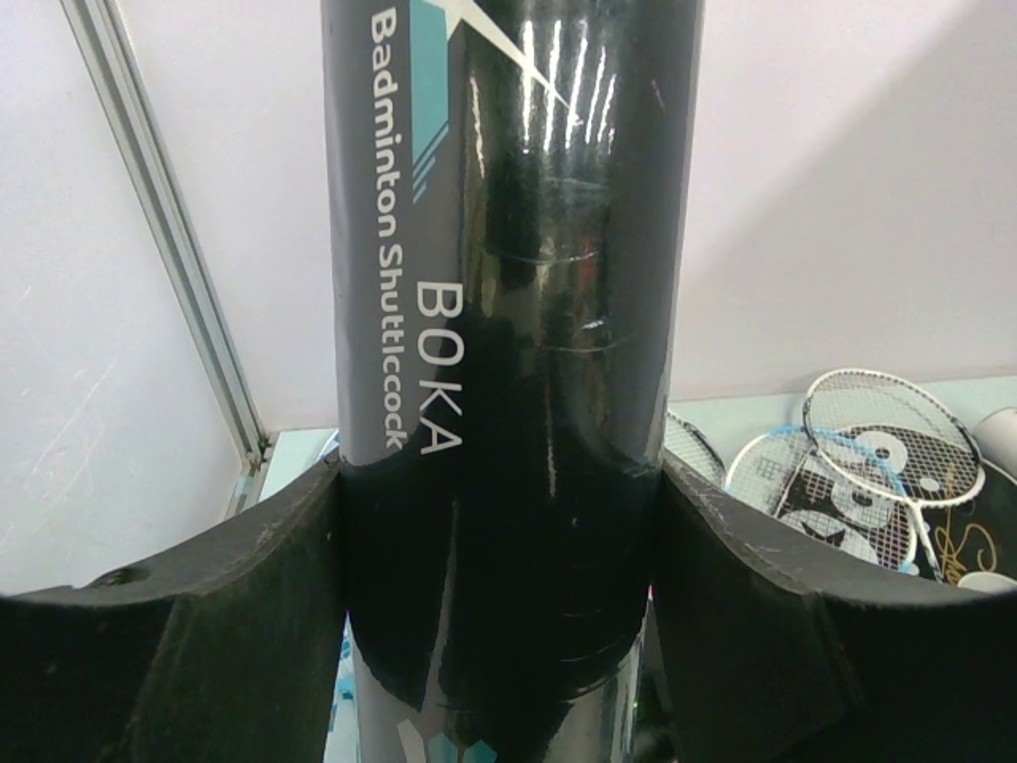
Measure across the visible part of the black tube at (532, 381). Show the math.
Real size: about 5.9 cm
Opposite edges: (339, 381), (666, 381)
Size in pixels = 666 - 339 = 327 px
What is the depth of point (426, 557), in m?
0.10
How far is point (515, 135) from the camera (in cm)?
8.7
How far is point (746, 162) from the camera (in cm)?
67.7
